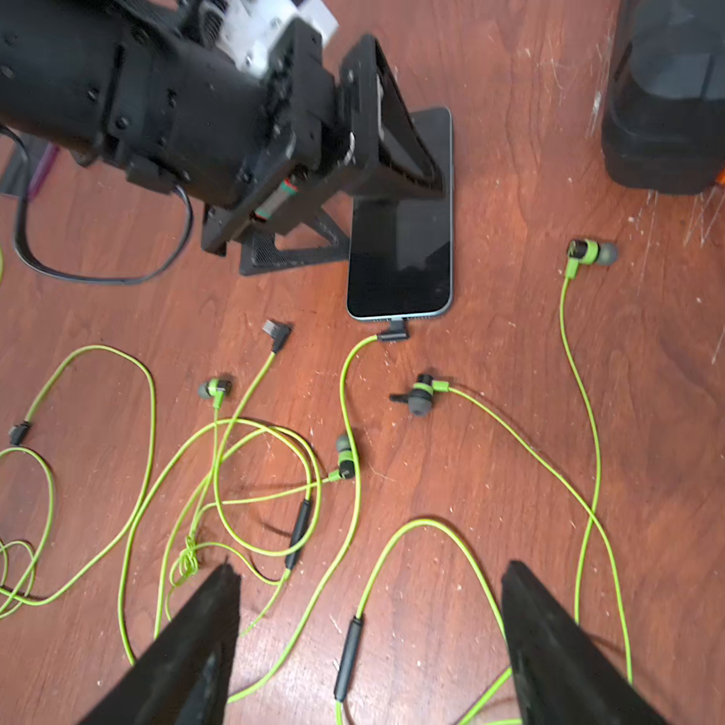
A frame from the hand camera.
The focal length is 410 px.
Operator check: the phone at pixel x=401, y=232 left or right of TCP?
right
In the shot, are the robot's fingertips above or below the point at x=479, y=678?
above
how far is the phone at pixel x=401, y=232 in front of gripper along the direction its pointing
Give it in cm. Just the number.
21.4
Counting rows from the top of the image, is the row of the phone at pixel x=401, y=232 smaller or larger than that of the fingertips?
smaller
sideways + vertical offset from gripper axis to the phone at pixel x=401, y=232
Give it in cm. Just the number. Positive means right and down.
1.7, -3.5
